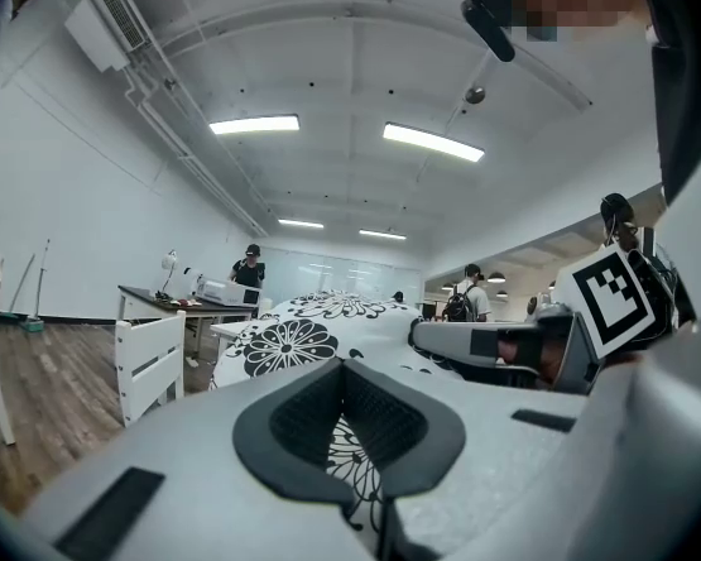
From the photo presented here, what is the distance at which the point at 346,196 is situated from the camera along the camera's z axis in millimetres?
4812

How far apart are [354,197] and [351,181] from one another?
2.322 ft

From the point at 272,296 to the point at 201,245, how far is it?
257.4 centimetres

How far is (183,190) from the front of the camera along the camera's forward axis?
2.574 metres

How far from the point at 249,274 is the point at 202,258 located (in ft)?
7.060

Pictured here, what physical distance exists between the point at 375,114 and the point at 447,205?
3109mm

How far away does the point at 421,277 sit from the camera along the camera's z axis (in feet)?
18.776

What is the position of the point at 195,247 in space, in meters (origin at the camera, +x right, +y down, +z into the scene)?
(-3.216, -0.659, 3.222)

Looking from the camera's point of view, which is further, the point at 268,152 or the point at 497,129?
the point at 268,152

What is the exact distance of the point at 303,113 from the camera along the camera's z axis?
7.564ft

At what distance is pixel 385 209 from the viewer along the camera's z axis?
506.9 cm

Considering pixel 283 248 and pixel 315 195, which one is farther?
pixel 283 248

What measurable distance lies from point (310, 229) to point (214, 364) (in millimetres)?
4741

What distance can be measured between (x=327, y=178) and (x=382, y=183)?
128.9 cm

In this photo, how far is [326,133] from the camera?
2.737 m

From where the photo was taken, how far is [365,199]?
482.4 cm

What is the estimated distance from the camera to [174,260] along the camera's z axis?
1.095m

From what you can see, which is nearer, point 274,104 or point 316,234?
point 274,104

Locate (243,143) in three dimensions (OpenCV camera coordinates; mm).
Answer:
(-2150, -2747, 2955)

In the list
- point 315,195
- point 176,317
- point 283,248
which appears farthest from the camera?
point 283,248

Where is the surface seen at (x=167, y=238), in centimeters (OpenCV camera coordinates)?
(-319.7, -69.9, 247.0)

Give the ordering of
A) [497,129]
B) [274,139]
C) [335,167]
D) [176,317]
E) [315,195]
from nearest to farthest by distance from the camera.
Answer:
[176,317], [497,129], [274,139], [335,167], [315,195]

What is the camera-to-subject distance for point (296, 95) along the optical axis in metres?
1.968
